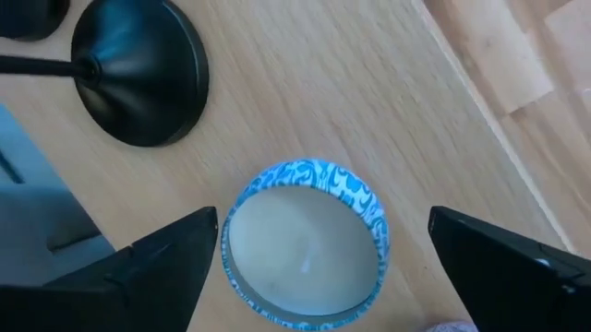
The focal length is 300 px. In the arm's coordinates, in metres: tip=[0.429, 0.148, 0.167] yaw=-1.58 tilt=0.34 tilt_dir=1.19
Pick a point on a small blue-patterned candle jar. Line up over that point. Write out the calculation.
Small blue-patterned candle jar: at (307, 235)
Spot straight below the gripper: (330, 216)
Error right in the picture ≈ -0.006 m
Error up in the picture ≈ -0.004 m
Picture right, in the arm's axes = (cos(yaw), sin(yaw)) = (cos(-1.58), sin(-1.58)) = (-0.009, -1.000)
Picture up, in the arm's axes = (-sin(yaw), cos(yaw)) = (1.000, -0.009)
Move = error right × picture right + error up × picture up = -0.006 × (-0.009, -1.000) + (-0.004) × (1.000, -0.009) = (-0.004, 0.006) m
Target = tip + move = (0.429, 0.148) + (-0.004, 0.006) = (0.425, 0.154) m
Length of the move = √((-0.004)² + 0.006²) = 0.007 m
Lined up to begin with (within 0.02 m)? 0.007 < 0.02, so yes
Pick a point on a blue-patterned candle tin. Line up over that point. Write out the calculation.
Blue-patterned candle tin: at (317, 174)
Spot straight below the gripper: (330, 216)
Error right in the picture ≈ -0.002 m
Error up in the picture ≈ 0.019 m
Picture right, in the arm's axes = (cos(yaw), sin(yaw)) = (cos(-1.58), sin(-1.58)) = (-0.009, -1.000)
Picture up, in the arm's axes = (-sin(yaw), cos(yaw)) = (1.000, -0.009)
Move = error right × picture right + error up × picture up = -0.002 × (-0.009, -1.000) + 0.019 × (1.000, -0.009) = (0.019, 0.002) m
Target = tip + move = (0.429, 0.148) + (0.019, 0.002) = (0.448, 0.150) m
Length of the move = √(0.019² + 0.002²) = 0.019 m
Lined up to begin with (within 0.02 m)? 0.019 < 0.02, so yes
